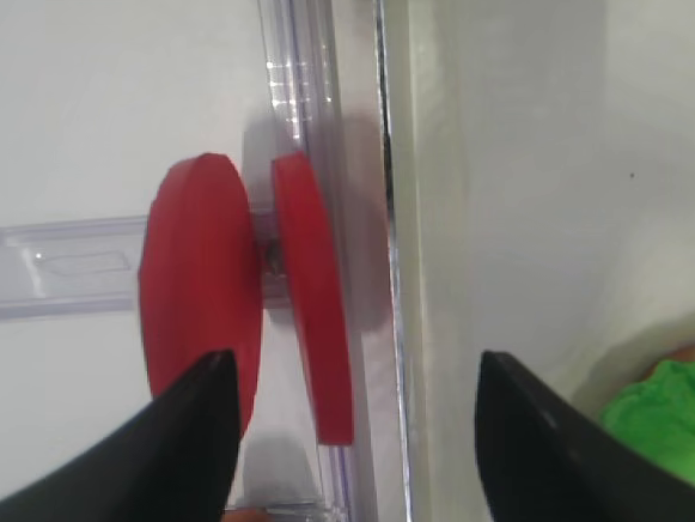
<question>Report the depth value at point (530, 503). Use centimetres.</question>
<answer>9.1 centimetres</answer>
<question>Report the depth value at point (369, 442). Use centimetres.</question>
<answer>23.4 centimetres</answer>
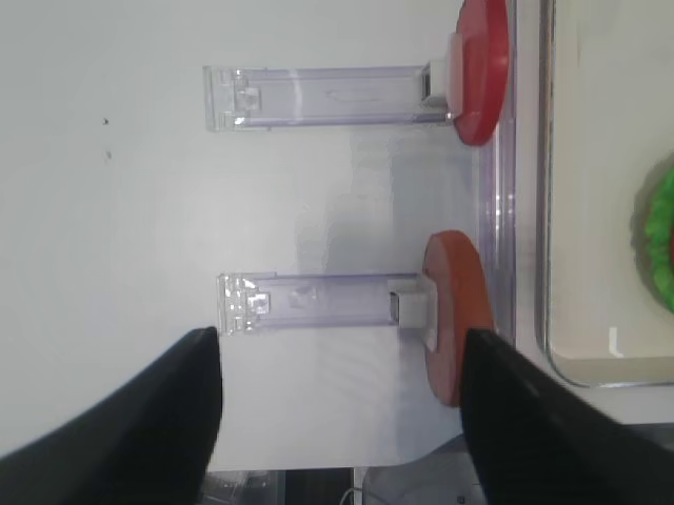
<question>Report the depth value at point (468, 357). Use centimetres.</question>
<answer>11.3 centimetres</answer>
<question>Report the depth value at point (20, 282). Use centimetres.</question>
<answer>32.2 centimetres</answer>
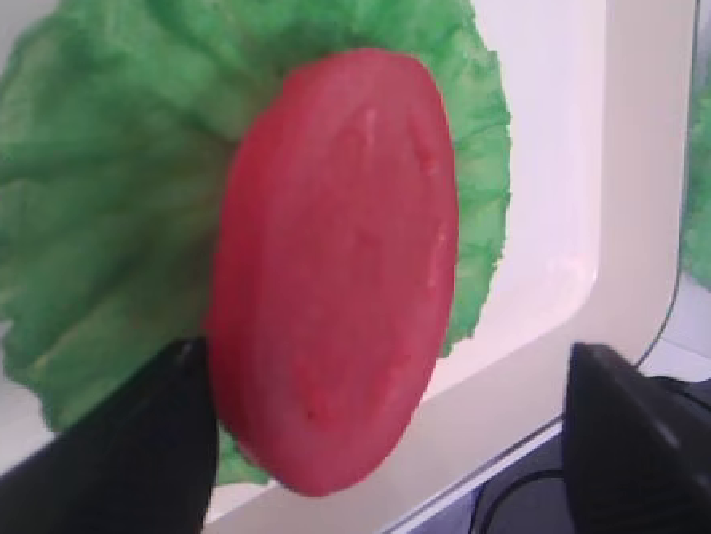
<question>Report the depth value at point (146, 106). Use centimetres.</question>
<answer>13.2 centimetres</answer>
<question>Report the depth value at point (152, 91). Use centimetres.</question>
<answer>13.2 centimetres</answer>
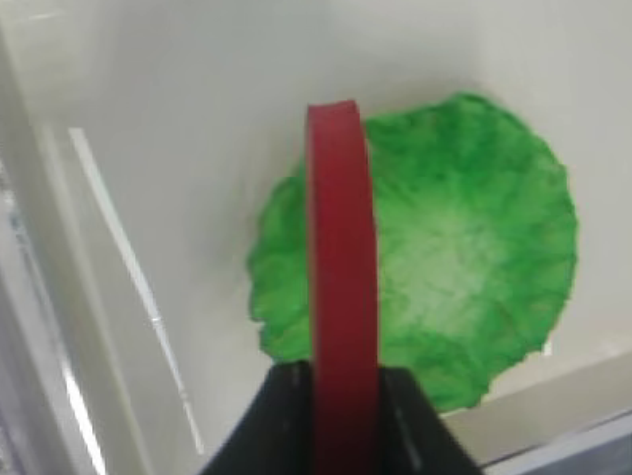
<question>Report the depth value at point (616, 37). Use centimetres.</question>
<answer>27.3 centimetres</answer>
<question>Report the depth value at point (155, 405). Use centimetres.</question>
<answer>28.0 centimetres</answer>
